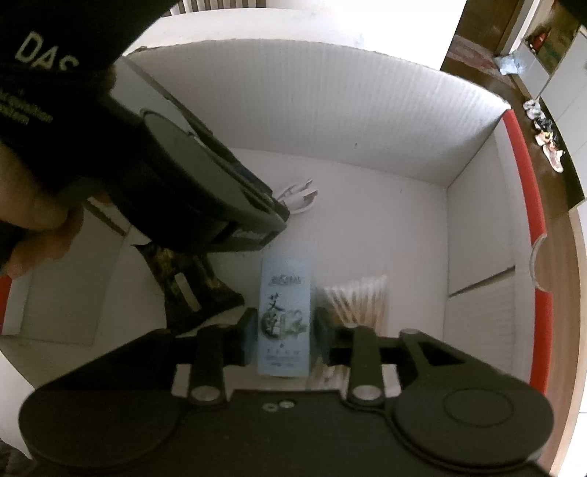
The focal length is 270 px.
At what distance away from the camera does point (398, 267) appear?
17.5 cm

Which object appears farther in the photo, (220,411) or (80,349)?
(80,349)

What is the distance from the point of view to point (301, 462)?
0.125 ft

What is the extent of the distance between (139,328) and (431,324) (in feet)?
0.681

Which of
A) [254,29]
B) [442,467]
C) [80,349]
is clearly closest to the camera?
[442,467]

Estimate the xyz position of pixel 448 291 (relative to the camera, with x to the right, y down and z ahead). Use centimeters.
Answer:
(10.6, 2.5, 16.8)

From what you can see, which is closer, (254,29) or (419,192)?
(419,192)

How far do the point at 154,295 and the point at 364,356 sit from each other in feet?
0.527

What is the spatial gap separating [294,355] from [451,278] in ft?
0.402

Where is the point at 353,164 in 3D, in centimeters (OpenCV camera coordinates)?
(4.2, -6.9, 19.5)

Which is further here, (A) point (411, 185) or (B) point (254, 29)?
(B) point (254, 29)

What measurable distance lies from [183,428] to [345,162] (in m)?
0.193

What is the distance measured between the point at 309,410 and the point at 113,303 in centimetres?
19.2

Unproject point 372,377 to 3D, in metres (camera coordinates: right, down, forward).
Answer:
(0.020, 0.032, 0.065)

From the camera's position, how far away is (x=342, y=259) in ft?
0.581

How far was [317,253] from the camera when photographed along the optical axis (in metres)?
0.178

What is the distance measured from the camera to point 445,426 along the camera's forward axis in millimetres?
42

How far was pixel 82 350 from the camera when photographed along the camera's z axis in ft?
0.513

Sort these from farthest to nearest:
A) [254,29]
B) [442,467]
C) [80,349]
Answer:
[254,29], [80,349], [442,467]

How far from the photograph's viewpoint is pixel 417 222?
7.21 inches

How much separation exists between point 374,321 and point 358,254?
0.046 m

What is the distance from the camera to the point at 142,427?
4.1 cm

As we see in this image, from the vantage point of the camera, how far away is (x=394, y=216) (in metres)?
0.185
